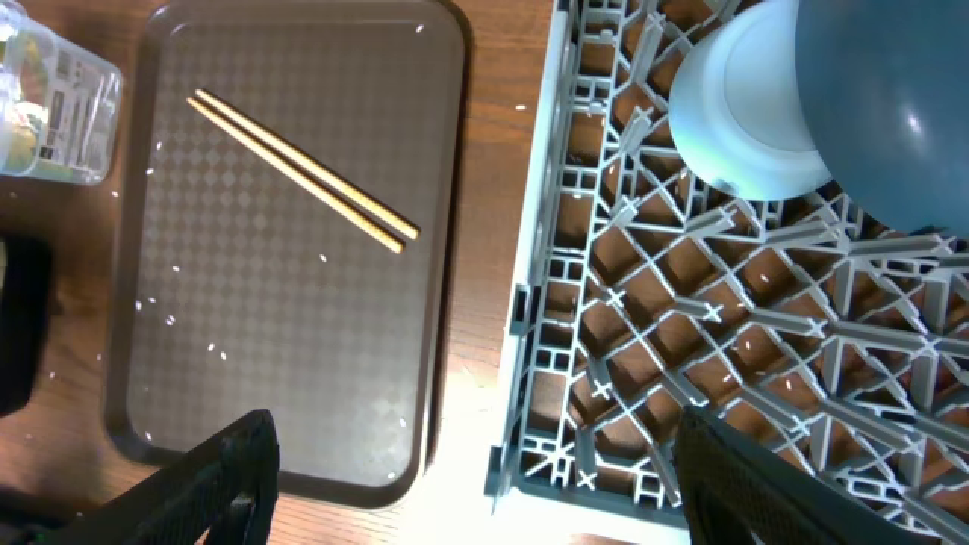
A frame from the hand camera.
On which side of the pale round vessel, left or right as the camera sees it, should a brace go so it doesn't tip when the gripper pulls it sideways?
left
Suppose a hand presses on the camera-view right side of the pale round vessel and shoves it sideways; will the pale round vessel go away from the gripper or toward the gripper?
toward the gripper
